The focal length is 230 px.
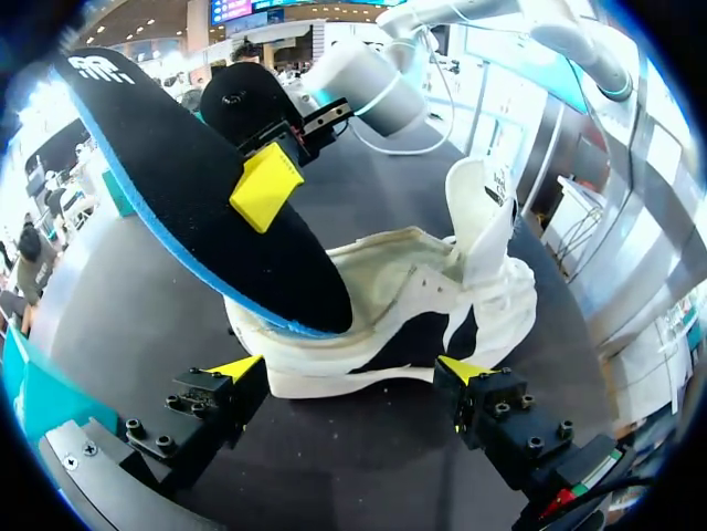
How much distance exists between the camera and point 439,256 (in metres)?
0.147

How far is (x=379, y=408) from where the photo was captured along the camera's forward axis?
0.572 ft

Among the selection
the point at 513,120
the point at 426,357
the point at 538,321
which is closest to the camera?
the point at 426,357

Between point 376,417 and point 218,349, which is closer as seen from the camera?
point 376,417

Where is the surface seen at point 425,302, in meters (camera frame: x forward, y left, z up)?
(0.129, -0.043, -0.018)

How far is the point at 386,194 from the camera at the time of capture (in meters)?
0.386

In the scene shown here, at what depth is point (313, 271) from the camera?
0.117m

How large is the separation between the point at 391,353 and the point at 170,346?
23.6 centimetres

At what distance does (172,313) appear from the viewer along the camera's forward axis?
8.70 inches

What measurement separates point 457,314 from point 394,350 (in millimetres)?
49

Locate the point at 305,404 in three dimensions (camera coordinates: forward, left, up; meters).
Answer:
(0.175, 0.039, -0.114)

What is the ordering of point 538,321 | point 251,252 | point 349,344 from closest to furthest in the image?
point 251,252 → point 349,344 → point 538,321

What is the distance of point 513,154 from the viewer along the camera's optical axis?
6.791ft

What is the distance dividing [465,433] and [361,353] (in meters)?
0.074

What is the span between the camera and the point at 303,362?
0.128 metres

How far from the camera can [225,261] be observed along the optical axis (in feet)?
0.213

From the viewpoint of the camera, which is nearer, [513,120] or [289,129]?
[289,129]

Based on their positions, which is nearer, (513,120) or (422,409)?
(422,409)

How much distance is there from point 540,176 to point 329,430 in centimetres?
211.0

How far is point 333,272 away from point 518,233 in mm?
376

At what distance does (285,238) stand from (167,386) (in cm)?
21.7

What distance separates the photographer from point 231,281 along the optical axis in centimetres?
6.3

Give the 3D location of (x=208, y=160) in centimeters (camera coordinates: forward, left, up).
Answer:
(7.2, 5.7, 4.4)
